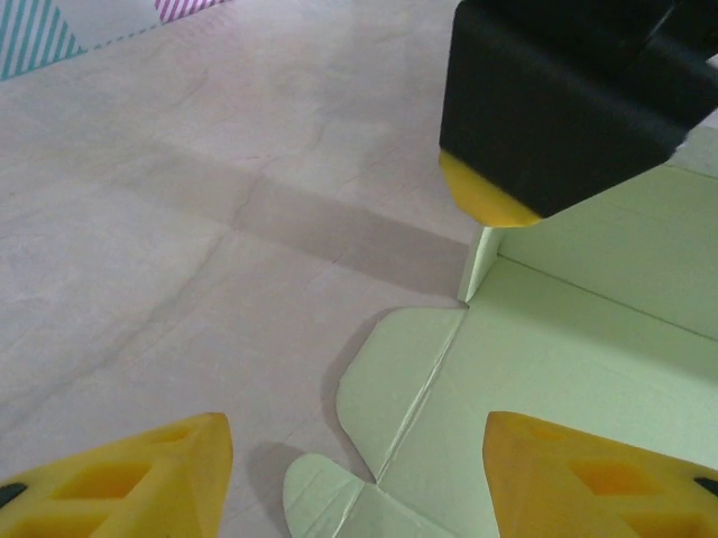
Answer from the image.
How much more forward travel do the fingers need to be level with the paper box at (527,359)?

0.107 m.

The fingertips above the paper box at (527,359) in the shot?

No.

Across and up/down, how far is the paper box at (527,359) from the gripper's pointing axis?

Shift 0.086 m to the right and 0.062 m down.

